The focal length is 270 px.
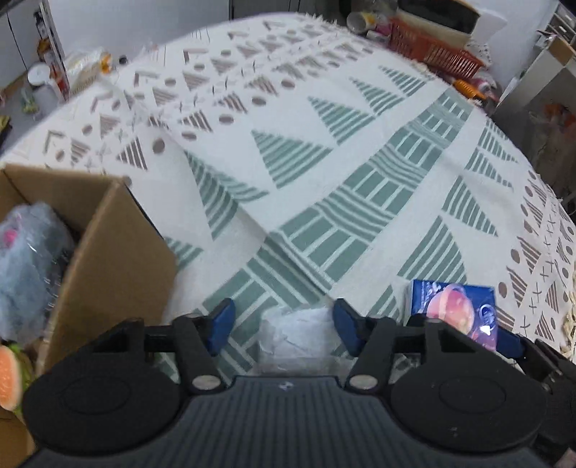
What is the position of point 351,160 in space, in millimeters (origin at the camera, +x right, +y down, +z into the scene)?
(62, -74, 237)

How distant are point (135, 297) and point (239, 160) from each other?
15.2cm

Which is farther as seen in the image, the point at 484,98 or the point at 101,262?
the point at 484,98

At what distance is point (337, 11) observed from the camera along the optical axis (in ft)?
1.543

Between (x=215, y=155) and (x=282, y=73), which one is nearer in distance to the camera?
(x=215, y=155)

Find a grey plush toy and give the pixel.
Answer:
(29, 259)

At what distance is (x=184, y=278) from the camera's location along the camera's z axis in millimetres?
179

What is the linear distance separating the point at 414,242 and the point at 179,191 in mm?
191

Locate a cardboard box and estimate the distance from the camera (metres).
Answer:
[108,252], 0.098 metres

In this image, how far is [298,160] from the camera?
23.4 centimetres

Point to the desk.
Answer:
(324, 151)

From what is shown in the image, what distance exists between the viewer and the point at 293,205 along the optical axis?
7.95 inches

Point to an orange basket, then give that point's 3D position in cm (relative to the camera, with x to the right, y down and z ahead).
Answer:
(432, 50), at (25.6, -32.9, 32.7)

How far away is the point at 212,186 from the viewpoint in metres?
0.195

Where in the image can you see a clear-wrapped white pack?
[299,338]

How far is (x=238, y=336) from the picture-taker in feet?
0.531

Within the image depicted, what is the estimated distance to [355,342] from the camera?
0.102 meters

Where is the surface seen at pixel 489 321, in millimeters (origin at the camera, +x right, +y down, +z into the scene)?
(150, 60, 148)

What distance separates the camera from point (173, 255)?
0.154 metres

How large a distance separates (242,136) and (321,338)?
196mm

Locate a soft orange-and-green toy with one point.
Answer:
(9, 374)

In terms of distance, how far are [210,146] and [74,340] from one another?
201 mm

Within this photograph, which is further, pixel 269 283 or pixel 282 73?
pixel 282 73
